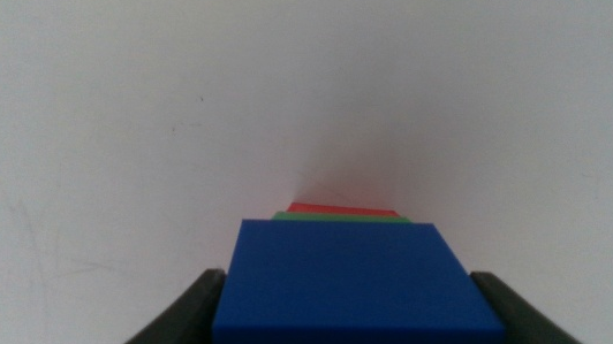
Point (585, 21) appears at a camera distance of 0.231 m.
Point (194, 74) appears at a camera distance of 0.233 m.
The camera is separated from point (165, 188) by 0.237 m.
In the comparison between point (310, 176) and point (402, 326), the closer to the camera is point (402, 326).
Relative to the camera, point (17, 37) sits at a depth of 0.232 m.
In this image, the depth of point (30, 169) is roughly 0.236 m.
